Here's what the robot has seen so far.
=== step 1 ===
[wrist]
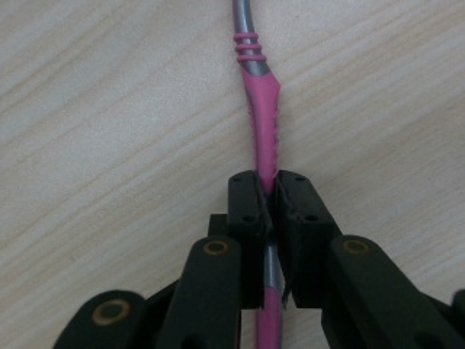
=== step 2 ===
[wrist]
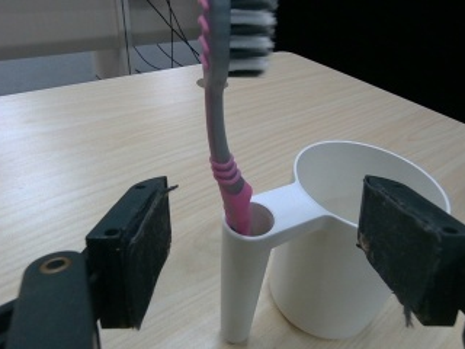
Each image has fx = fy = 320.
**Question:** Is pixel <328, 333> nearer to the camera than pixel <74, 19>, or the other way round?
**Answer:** Pixel <328, 333>

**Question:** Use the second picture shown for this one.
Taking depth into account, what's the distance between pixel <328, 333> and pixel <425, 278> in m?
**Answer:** Roughly 0.133 metres

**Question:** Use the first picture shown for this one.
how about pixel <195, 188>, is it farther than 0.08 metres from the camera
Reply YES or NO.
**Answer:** YES

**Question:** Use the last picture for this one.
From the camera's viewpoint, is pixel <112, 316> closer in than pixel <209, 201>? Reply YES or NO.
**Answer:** YES

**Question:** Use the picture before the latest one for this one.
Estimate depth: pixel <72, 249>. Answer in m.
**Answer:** Roughly 0.113 metres

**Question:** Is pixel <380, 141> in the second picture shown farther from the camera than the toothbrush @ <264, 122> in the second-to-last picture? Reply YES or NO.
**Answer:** YES

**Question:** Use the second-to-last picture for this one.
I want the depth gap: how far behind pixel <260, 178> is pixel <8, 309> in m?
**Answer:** Roughly 0.021 metres

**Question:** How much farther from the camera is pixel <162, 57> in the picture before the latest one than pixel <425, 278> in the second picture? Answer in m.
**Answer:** 0.038 metres

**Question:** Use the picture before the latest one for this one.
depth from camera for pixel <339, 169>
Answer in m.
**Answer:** Roughly 0.108 metres

